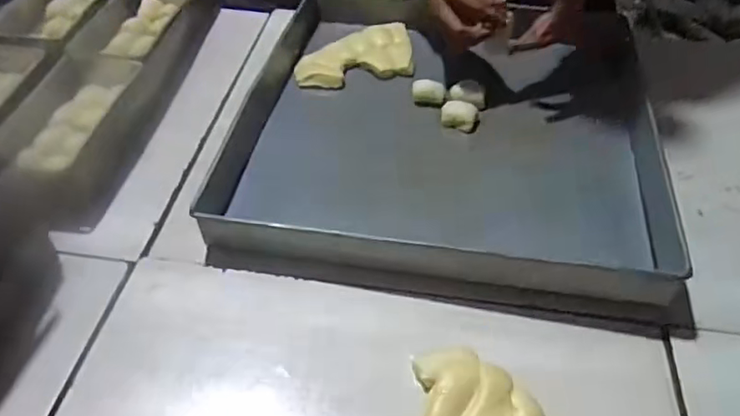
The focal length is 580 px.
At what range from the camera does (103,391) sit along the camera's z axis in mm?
476

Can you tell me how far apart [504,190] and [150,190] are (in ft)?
1.31

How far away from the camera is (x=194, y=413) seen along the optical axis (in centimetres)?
46.6

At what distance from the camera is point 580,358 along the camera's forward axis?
18.42 inches

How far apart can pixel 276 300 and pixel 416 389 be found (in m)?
0.15

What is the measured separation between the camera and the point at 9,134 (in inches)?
24.74

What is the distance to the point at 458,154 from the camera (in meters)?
0.70

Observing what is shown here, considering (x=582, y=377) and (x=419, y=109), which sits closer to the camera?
(x=582, y=377)

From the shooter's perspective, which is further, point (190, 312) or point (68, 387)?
point (190, 312)

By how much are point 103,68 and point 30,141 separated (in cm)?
14.4

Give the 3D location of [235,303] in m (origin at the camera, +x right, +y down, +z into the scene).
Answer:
(-0.124, 0.088, 0.535)

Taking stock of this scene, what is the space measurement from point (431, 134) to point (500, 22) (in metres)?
0.16

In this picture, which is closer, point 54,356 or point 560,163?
point 54,356

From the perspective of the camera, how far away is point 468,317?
1.702 ft

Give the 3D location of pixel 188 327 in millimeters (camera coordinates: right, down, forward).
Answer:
(-161, 105, 517)

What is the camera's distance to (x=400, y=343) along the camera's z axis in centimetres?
51.5

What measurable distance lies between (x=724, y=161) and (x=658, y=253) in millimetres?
217

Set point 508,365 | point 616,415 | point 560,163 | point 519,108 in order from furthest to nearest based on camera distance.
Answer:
point 519,108 → point 560,163 → point 508,365 → point 616,415

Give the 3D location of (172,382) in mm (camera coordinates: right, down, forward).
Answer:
(-163, 144, 483)

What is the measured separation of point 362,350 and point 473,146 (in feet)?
0.99

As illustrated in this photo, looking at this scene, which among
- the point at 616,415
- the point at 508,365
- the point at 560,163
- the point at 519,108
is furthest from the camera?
the point at 519,108

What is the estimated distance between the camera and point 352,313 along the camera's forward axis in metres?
0.53

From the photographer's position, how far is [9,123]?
63.8 cm
